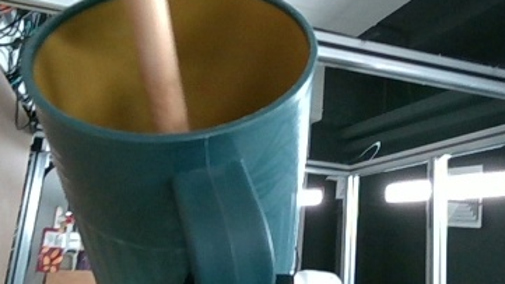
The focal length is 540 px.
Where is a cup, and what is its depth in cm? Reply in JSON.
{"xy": [199, 202], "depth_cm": 12.9}
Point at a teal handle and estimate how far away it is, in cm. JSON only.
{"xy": [223, 220], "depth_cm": 12.7}
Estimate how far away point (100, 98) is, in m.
0.18
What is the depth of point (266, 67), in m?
0.19
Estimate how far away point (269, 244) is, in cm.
12.9
